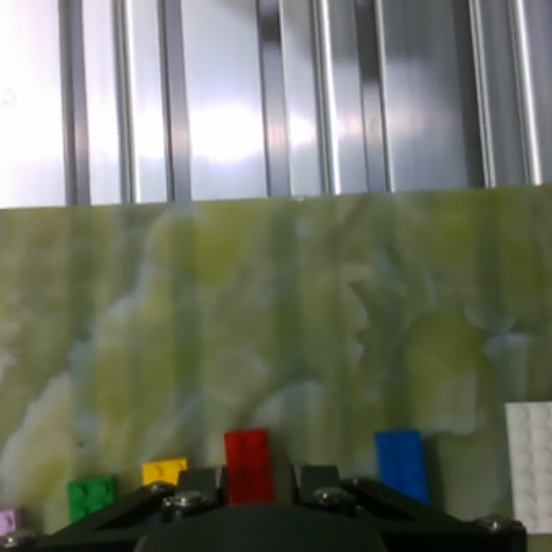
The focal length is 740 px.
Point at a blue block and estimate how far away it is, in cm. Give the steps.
Location: (400, 449)
Edges: (378, 472), (424, 465)
Size in pixels = sqrt((424 - 378)^2 + (472 - 465)^2) = 47 px
True size: about 1.7 cm
Distance from the camera = focal length * true size / size in pixels = 740 * 1.7 / 47 = 26.8 cm
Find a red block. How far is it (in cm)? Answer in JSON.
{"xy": [252, 487], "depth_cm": 26.8}
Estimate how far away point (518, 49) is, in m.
0.300
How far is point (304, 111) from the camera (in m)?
0.296
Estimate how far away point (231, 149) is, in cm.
29.4
